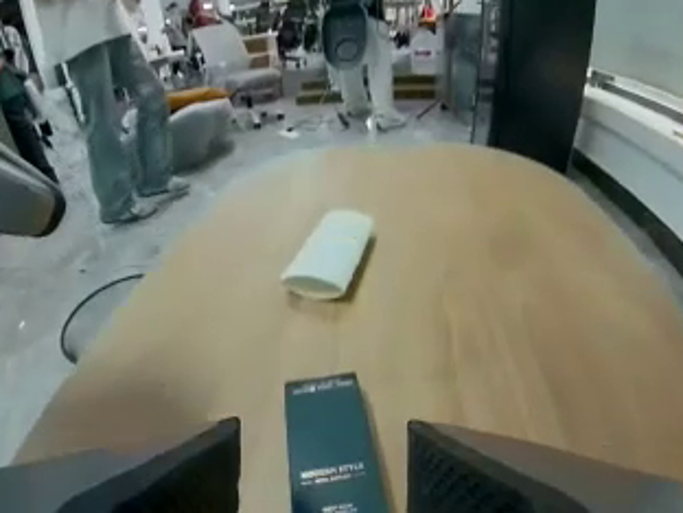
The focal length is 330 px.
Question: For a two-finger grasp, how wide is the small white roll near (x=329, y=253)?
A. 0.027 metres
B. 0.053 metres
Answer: B

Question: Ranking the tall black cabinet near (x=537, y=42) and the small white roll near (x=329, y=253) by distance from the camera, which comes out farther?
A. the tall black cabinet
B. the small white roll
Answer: A

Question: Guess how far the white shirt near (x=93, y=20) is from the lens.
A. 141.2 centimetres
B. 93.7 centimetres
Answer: B

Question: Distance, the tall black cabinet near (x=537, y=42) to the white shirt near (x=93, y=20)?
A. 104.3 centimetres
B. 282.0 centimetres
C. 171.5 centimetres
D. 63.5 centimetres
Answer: C

